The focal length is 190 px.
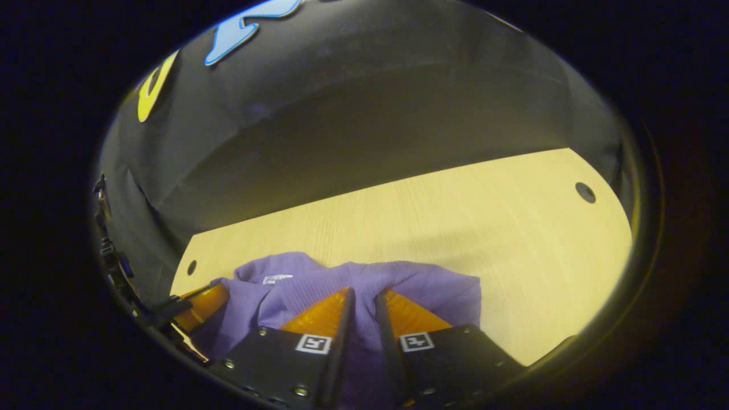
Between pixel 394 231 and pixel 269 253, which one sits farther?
pixel 269 253

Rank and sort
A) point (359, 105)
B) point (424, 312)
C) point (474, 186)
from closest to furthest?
point (424, 312), point (359, 105), point (474, 186)

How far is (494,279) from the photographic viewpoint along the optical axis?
128 mm

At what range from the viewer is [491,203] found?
0.195m

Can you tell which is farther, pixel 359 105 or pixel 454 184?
pixel 454 184

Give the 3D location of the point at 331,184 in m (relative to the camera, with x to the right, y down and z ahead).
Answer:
(-0.057, -0.048, 0.297)

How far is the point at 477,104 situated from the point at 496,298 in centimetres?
27.7

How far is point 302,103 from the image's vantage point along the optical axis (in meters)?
0.189

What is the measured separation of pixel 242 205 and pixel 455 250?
39.2cm

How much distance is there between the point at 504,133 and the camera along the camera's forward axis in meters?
0.217

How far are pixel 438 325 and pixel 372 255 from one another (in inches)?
5.01

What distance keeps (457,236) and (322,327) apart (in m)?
0.166

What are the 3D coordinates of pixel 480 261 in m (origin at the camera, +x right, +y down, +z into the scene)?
(0.114, 0.058, 0.148)

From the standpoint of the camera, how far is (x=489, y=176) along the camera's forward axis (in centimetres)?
23.0

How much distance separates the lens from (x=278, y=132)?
8.58 inches

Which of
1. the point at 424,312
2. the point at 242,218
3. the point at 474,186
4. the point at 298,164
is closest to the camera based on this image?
the point at 424,312

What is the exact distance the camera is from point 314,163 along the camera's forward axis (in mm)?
264

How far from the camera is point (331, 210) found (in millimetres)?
281

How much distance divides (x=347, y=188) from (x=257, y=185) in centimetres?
16.7

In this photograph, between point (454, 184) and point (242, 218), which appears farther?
point (242, 218)

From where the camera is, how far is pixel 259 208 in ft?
1.089

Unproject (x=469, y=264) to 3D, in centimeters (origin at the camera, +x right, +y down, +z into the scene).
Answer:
(10.2, 6.1, 15.1)

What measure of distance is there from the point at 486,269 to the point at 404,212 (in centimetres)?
13.0
